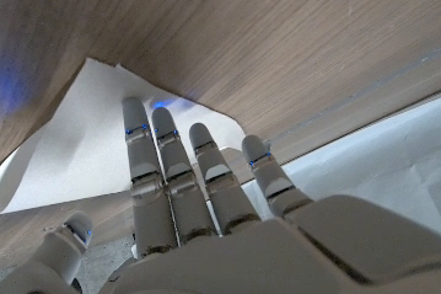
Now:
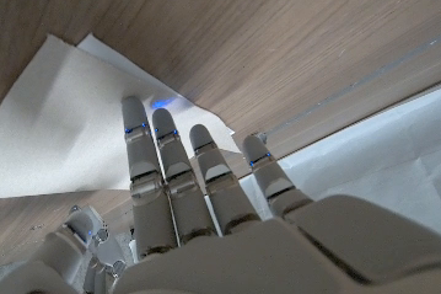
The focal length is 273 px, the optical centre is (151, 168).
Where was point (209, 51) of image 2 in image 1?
[226, 67]
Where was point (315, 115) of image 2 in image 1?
[316, 123]
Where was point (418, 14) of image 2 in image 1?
[410, 35]
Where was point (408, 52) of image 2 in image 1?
[402, 67]
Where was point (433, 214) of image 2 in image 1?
[427, 219]
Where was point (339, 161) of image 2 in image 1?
[338, 168]
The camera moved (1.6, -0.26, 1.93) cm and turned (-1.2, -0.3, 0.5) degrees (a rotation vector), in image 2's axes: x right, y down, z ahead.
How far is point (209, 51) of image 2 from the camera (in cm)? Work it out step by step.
In image 1: (226, 67)
Lens distortion: small, but non-square pixels can throw off triangulation
Depth by eye ≈ 15.4 cm
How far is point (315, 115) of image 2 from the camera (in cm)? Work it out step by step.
In image 1: (316, 123)
Lens distortion: small
Without the rotation = (316, 123) rotated by (1.2, 0.3, -0.5) degrees = (318, 115)
Parallax in x = 318 − 315 = 3 px, too small to triangulate
Depth by eye ≈ 34.9 cm
